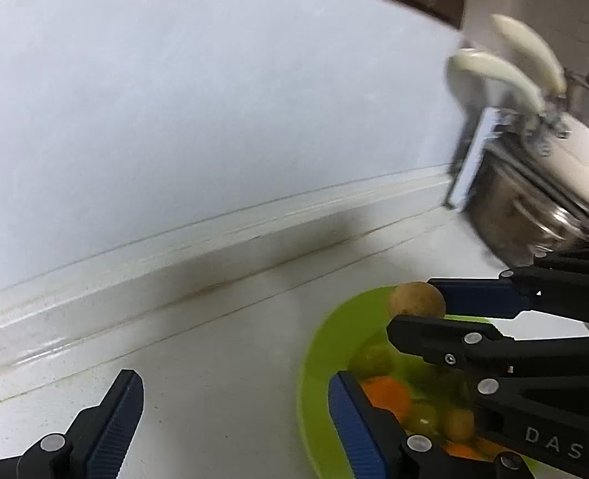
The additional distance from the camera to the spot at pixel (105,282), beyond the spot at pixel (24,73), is 9.5 centimetres.
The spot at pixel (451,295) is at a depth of 15.5 centimetres.
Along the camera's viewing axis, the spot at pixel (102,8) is 12.5 centimetres out.
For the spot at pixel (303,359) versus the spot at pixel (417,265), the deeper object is the spot at pixel (417,265).
